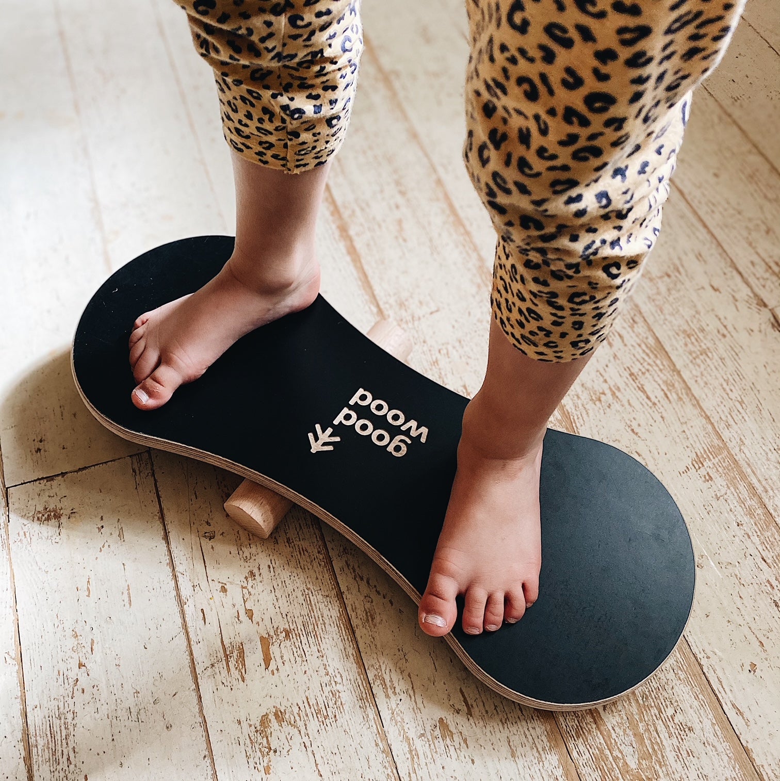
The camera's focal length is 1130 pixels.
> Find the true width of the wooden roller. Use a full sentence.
A gripper closing on the wooden roller needs an opening of about 50 millimeters.
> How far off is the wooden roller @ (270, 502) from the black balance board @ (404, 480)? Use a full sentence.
Measured point to point, the black balance board @ (404, 480) and the wooden roller @ (270, 502) are 130 millimeters apart.
